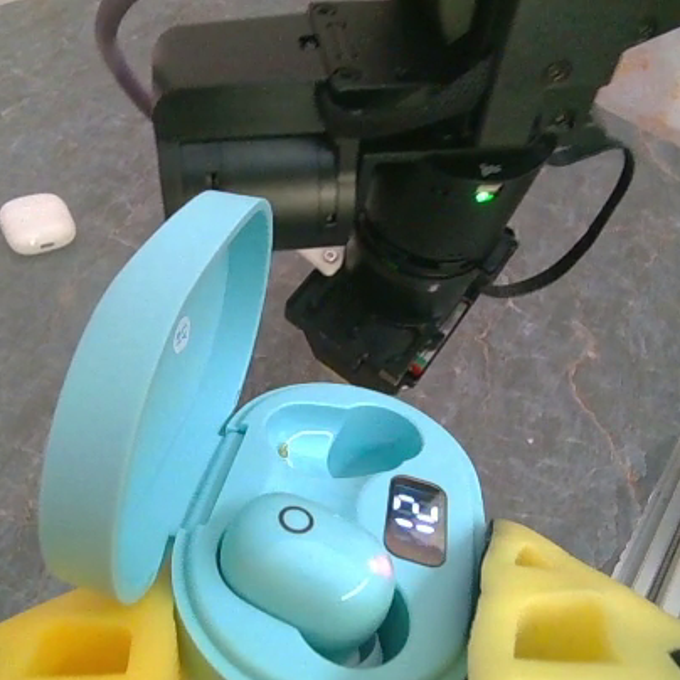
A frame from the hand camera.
Q1. To get the lid sliding away from the seated earbud at <303, 564>, which side of it do I hit, left or right, camera view?
A1. right

Q2. If the picture were rotated 90 degrees to the right, would the lid sit above or below the seated earbud at <303, 564>?
A2. above

